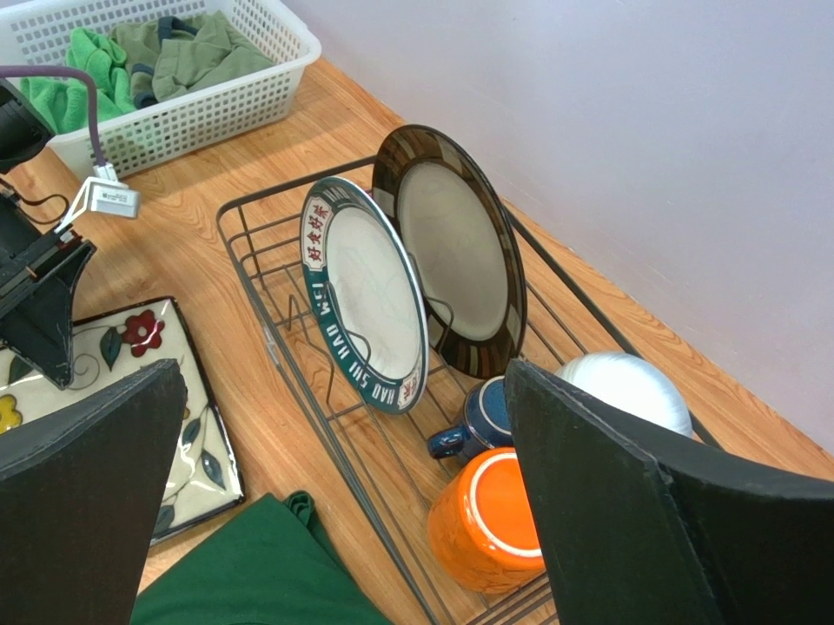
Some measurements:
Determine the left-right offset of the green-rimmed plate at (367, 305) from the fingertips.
Right: 0.7 inches
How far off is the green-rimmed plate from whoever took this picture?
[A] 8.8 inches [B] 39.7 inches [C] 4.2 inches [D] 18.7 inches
D
